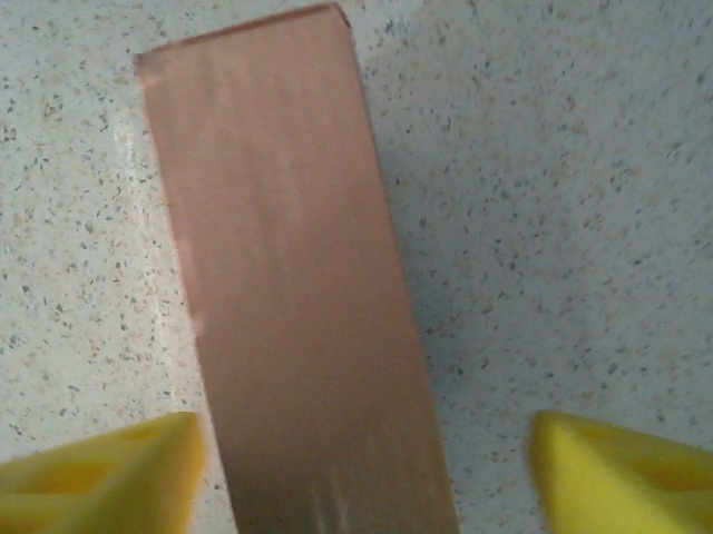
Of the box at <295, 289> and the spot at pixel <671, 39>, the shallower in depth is the box at <295, 289>.
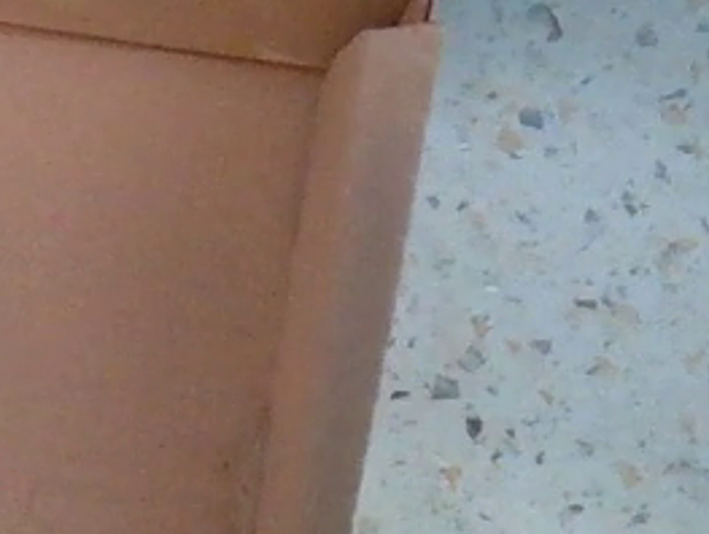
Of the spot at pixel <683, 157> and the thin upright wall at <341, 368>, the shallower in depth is the thin upright wall at <341, 368>.
